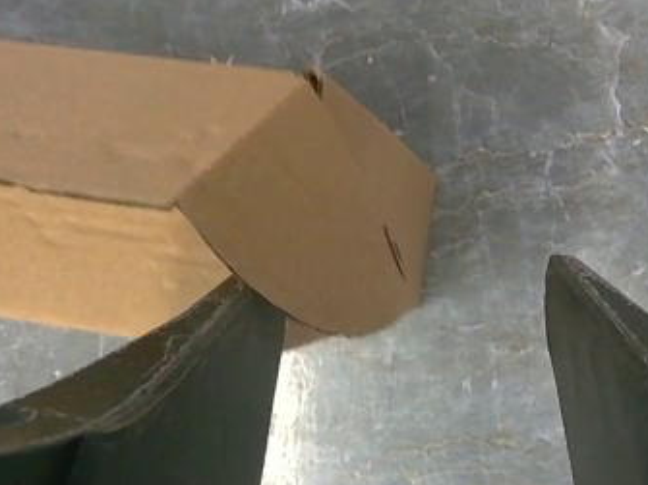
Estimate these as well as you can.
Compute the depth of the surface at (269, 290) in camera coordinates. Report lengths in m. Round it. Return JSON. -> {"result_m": 0.15}
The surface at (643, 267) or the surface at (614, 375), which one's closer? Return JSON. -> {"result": "surface at (614, 375)"}
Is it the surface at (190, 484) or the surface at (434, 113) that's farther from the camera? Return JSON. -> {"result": "surface at (434, 113)"}
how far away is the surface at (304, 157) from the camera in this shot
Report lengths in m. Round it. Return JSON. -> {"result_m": 0.17}
